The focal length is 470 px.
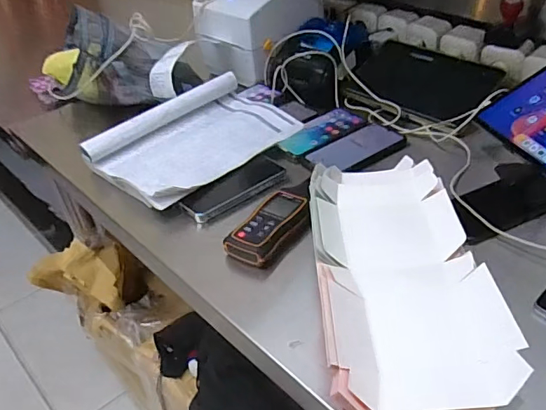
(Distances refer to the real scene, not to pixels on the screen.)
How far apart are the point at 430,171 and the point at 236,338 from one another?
33.6 cm

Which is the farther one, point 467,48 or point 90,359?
point 90,359

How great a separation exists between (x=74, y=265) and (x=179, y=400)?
0.45 m

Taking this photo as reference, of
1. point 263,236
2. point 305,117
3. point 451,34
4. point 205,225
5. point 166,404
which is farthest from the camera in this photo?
point 451,34

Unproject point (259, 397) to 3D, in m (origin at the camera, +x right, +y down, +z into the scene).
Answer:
(-0.016, 0.234, 0.550)

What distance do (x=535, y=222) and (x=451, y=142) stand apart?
210mm

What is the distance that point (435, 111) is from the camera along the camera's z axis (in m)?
0.98

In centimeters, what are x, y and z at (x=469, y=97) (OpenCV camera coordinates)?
(39.4, -21.2, 94.4)

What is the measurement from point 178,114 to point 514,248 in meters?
0.56

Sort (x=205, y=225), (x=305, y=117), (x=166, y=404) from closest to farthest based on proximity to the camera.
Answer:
(x=205, y=225)
(x=166, y=404)
(x=305, y=117)

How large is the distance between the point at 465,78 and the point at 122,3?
1.64m

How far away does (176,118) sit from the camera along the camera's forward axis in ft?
2.66

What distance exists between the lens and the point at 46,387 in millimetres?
1389

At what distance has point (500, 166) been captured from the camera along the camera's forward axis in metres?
0.69

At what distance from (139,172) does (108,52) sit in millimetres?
287

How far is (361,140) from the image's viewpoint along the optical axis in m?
0.77

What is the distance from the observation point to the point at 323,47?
0.90 metres

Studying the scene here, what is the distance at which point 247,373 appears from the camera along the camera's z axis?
55.8 centimetres

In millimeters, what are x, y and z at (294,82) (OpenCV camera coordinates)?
(41, -224, 898)

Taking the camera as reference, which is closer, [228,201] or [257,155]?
[228,201]

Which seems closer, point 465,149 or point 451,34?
point 465,149

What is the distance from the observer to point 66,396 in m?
1.37

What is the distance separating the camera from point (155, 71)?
895 millimetres
